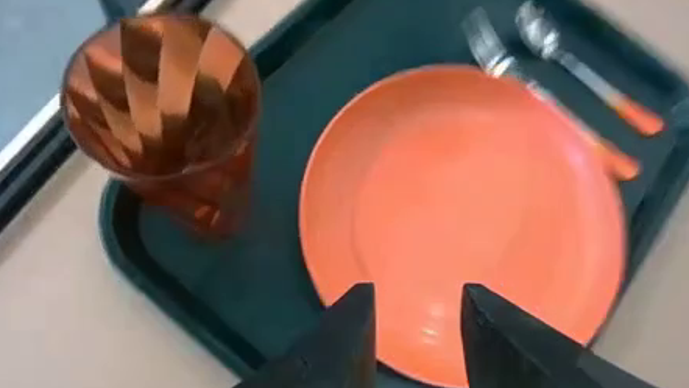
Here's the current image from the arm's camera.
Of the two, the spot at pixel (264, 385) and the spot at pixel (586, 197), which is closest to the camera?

spot at pixel (264, 385)

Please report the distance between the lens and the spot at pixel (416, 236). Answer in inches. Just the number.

15.9

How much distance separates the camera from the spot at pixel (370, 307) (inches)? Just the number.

3.6

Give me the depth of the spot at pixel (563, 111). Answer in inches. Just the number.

17.9

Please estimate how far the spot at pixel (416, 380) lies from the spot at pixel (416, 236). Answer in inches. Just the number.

4.4

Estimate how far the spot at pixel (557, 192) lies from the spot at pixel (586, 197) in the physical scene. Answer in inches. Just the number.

1.0

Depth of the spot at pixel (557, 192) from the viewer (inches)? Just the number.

16.9

